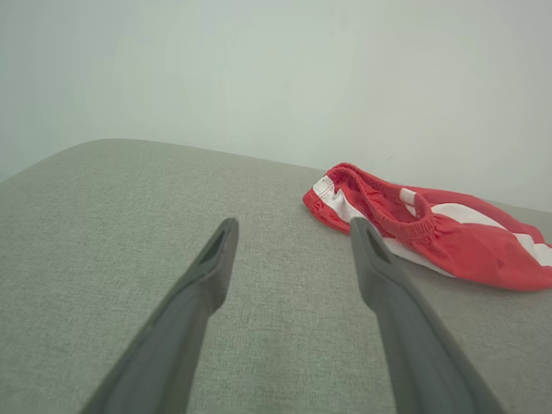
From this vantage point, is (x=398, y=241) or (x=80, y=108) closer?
(x=398, y=241)

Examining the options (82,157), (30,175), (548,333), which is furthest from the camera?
(82,157)

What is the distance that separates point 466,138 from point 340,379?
657mm

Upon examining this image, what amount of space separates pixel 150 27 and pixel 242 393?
0.66 metres

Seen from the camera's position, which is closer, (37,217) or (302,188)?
(37,217)

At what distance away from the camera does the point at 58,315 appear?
198mm

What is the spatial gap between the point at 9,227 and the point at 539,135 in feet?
3.12

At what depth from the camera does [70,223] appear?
0.902ft

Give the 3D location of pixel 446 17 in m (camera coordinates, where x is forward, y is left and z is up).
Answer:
(0.526, -0.331, 0.369)

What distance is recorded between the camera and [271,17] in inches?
21.76

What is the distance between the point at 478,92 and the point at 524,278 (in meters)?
0.50

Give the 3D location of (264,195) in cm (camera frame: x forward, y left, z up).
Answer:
(36.1, 1.3, 1.4)

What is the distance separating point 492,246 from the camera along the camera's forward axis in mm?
254

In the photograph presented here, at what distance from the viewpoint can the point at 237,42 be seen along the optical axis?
57.6cm

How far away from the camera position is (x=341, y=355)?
0.645 feet

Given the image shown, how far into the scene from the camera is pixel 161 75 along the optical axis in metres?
0.61

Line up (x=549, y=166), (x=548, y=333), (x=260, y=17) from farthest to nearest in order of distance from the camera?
(x=549, y=166), (x=260, y=17), (x=548, y=333)

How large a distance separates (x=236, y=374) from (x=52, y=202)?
269 millimetres

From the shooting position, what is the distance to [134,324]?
198 millimetres

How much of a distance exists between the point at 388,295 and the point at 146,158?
421 mm

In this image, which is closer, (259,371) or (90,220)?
(259,371)

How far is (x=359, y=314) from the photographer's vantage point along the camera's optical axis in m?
0.22

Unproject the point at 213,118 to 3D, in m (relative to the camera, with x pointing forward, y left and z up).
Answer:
(0.645, 0.139, 0.198)
